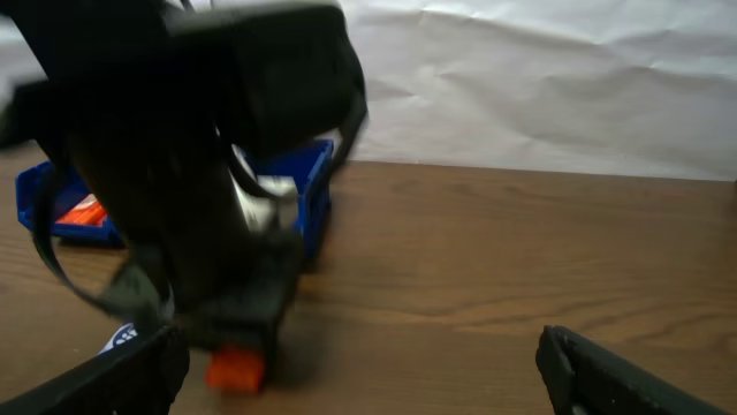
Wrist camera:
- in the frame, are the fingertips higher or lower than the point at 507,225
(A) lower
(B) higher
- A
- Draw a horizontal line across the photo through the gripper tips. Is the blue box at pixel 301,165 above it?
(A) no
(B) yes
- B
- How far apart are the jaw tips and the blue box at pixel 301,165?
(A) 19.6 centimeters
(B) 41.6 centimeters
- B
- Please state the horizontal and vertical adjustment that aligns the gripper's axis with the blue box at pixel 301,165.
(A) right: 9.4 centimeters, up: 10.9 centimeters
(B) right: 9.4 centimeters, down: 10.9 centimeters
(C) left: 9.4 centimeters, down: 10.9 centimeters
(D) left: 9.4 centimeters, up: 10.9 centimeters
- C
